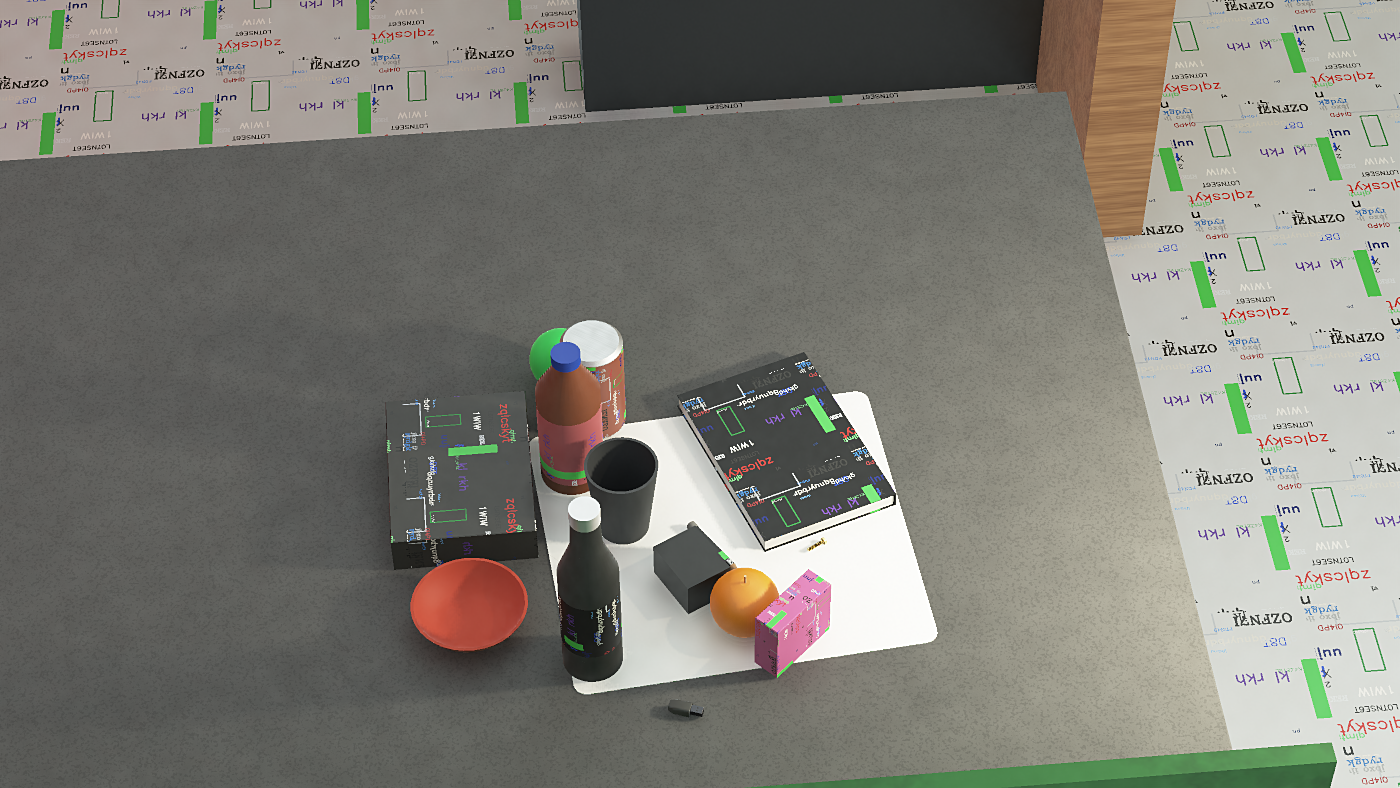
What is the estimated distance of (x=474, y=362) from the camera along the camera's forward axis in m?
3.175

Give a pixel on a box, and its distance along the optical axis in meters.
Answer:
(792, 623), 2.849 meters

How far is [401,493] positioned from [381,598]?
0.365 feet

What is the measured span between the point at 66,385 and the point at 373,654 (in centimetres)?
51.0

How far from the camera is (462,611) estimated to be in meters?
2.943

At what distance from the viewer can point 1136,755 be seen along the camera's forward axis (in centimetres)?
282.4

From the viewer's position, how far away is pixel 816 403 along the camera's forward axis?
310.6 centimetres

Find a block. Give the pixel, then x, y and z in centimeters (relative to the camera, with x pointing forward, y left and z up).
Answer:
[689, 568], at (292.9, 1.0, -17.4)

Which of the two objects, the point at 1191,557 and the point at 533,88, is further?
the point at 533,88

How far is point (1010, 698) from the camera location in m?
2.871

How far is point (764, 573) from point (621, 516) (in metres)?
0.157

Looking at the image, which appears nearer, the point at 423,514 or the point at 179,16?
the point at 423,514

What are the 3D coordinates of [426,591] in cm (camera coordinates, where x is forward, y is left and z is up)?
(293.9, 27.4, -19.8)

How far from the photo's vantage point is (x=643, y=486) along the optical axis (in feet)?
9.618

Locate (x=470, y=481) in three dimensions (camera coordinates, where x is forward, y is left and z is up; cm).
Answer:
(300.3, 23.5, -9.0)

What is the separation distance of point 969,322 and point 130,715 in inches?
39.30

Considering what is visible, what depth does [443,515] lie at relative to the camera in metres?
2.973

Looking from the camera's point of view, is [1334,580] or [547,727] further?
[1334,580]

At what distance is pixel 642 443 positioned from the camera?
2.970 m
